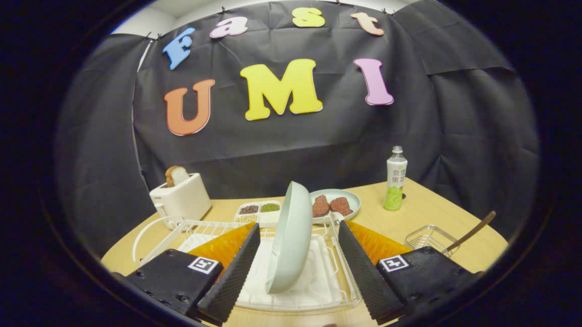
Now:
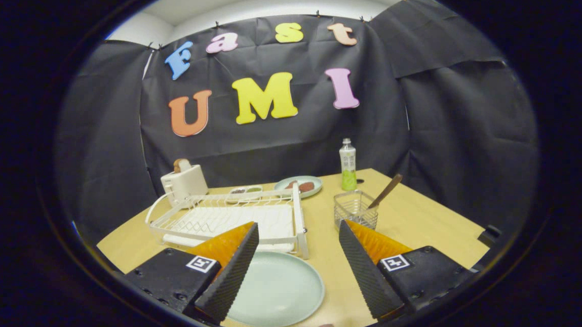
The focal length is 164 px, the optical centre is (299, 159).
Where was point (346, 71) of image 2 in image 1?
[377, 62]
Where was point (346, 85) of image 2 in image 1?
[378, 78]
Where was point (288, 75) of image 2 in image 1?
[311, 62]
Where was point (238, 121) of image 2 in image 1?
[248, 116]
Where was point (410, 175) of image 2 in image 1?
[438, 182]
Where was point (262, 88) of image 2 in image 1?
[278, 77]
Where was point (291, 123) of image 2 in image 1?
[314, 120]
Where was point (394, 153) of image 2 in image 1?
[425, 158]
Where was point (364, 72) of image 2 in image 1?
[396, 66]
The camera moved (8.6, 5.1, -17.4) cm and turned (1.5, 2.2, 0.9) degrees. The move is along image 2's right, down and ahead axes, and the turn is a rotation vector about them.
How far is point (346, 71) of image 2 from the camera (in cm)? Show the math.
Same point in image 1: (377, 62)
Lens distortion: too large to triangulate
Depth ≈ 86.6 cm
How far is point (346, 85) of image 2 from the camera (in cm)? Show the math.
Same point in image 1: (378, 78)
Lens distortion: too large to triangulate
Depth ≈ 88.2 cm
